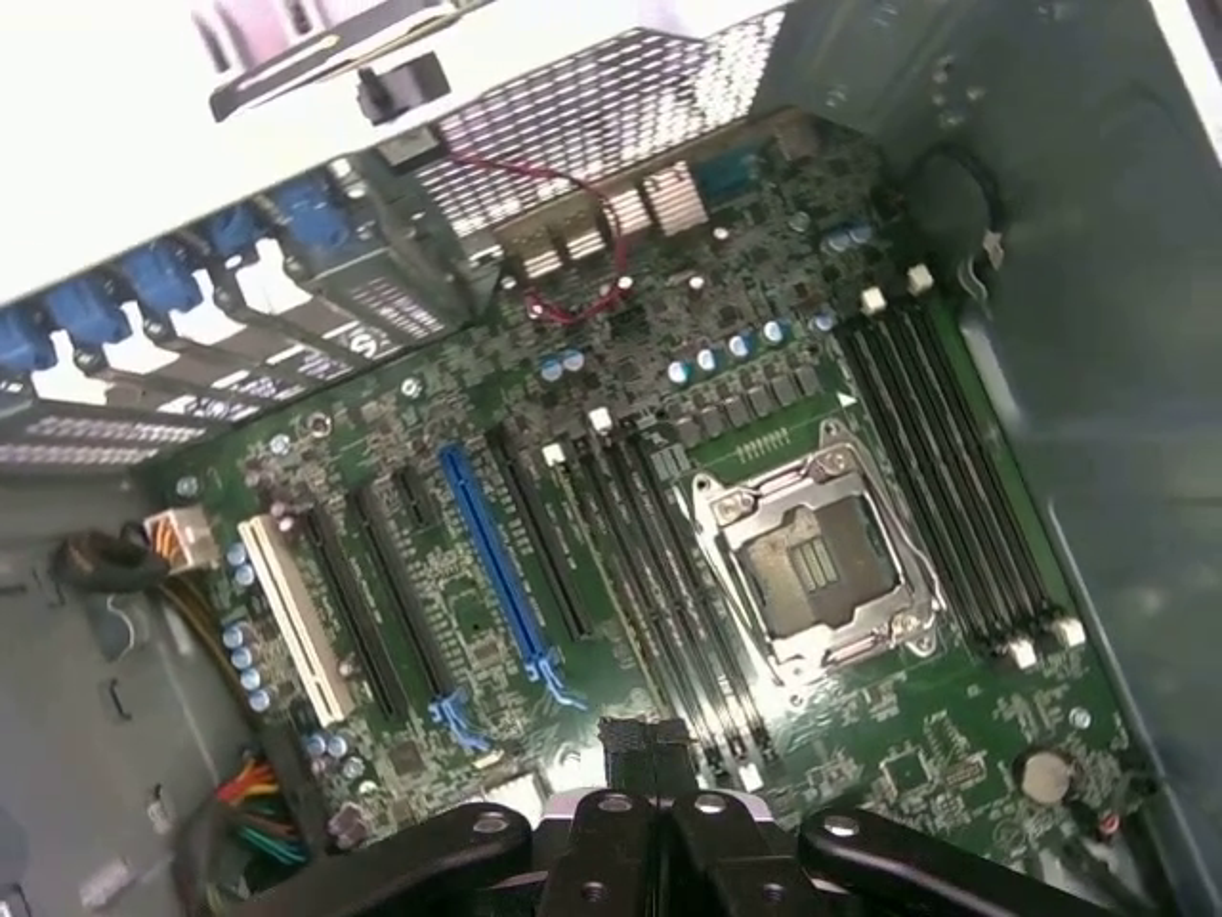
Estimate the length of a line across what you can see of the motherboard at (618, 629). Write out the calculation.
Real span ≈ 30.9 cm
Edges: (308, 778), (1004, 445)
Apparent span = sqrt((1004 - 308)^2 + (778 - 445)^2) = 772 px
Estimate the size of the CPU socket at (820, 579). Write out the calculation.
Real span ≈ 8.2 cm
Edges: (791, 463), (841, 663)
Apparent span = sqrt((841 - 791)^2 + (663 - 463)^2) = 206 px
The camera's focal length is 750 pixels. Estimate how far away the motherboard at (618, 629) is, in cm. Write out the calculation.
Depth = focal length * real span / apparent span = 750 * 30.9 / 772 = 30.0 cm
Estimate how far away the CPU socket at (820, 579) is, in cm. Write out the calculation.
Depth = focal length * real span / apparent span = 750 * 8.2 / 206 = 29.9 cm
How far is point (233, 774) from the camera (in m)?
0.279
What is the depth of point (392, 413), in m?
0.306
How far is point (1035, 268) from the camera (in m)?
0.244
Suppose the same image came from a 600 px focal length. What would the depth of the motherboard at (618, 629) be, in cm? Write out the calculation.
Depth = focal length * real span / apparent span = 600 * 30.9 / 772 = 24.0 cm
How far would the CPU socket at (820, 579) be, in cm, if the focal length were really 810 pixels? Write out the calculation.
Depth = focal length * real span / apparent span = 810 * 8.2 / 206 = 32.2 cm
